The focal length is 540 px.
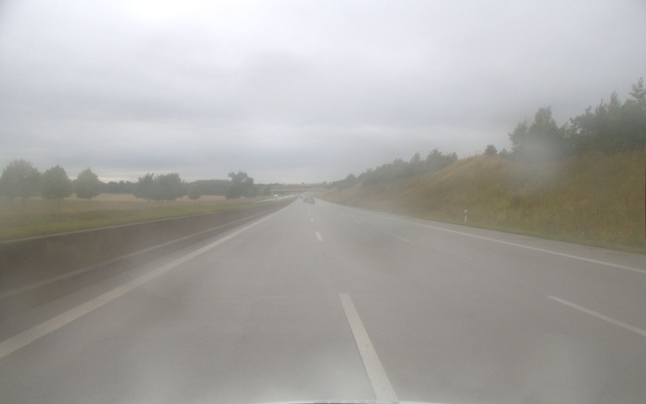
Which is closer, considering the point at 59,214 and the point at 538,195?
the point at 59,214

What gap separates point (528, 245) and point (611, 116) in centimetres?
3022

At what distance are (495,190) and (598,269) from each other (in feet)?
142

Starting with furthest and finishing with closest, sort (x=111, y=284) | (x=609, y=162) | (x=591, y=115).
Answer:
1. (x=591, y=115)
2. (x=609, y=162)
3. (x=111, y=284)

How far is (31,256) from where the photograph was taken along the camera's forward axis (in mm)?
7636

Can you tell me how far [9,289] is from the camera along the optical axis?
697 cm

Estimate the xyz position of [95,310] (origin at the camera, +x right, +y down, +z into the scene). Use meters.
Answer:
(-3.20, 1.47, 7.48)

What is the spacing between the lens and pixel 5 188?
70.0m

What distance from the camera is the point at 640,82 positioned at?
160ft

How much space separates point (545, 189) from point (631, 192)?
13.0 m

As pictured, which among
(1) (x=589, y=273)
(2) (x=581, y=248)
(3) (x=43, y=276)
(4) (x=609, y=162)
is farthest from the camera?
(4) (x=609, y=162)

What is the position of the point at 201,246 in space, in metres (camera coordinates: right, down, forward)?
(-4.08, 1.47, 17.42)

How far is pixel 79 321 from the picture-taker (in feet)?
22.8

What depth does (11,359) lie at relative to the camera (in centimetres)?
527

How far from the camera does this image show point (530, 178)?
164 feet

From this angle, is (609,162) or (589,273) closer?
(589,273)

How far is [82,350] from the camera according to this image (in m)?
5.61

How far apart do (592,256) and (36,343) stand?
15.0 meters

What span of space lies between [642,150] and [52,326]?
39669mm

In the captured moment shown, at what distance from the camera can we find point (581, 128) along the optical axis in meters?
54.2

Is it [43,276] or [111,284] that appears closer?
[43,276]

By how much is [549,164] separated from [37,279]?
50.7m

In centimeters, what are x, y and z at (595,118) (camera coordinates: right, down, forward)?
(2507, -722, 5093)
